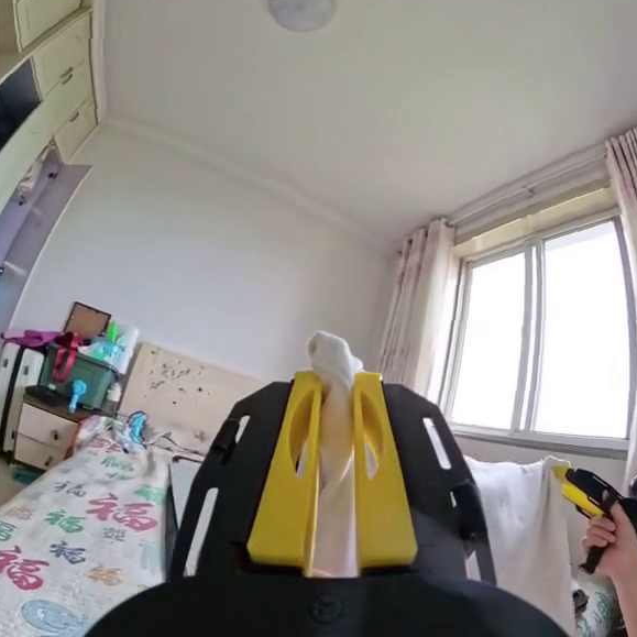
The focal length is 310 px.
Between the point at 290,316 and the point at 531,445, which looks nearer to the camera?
the point at 531,445

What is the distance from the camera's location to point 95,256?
230.8 cm

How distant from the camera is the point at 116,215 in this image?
8.049 ft

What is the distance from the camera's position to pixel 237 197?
117.37 inches

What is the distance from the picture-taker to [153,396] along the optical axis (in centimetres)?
222.4

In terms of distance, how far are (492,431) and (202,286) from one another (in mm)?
2602

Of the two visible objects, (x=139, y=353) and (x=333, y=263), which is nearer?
(x=139, y=353)

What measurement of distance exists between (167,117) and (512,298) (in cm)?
355.9

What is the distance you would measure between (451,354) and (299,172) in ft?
7.434

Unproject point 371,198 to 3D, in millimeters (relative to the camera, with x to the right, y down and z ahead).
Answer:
(521, -1231, 3030)

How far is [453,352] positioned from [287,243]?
1.905 meters

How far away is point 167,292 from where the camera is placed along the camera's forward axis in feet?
8.276

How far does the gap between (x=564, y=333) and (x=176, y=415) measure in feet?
9.801

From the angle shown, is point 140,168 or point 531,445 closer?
point 531,445

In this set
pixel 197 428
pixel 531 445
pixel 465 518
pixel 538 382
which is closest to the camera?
pixel 465 518

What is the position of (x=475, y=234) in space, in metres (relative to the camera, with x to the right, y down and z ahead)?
(1.435, -0.813, 2.610)

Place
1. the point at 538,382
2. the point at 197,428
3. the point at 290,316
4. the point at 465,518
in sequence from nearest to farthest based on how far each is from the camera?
the point at 465,518
the point at 538,382
the point at 197,428
the point at 290,316

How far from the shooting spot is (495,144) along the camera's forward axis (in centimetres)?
203.5

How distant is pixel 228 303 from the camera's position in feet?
8.925

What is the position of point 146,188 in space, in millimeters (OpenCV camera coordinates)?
(-1637, -1285, 2620)

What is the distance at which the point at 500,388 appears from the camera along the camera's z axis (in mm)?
2040

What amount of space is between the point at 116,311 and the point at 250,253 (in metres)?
1.319

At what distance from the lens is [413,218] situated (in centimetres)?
310.3
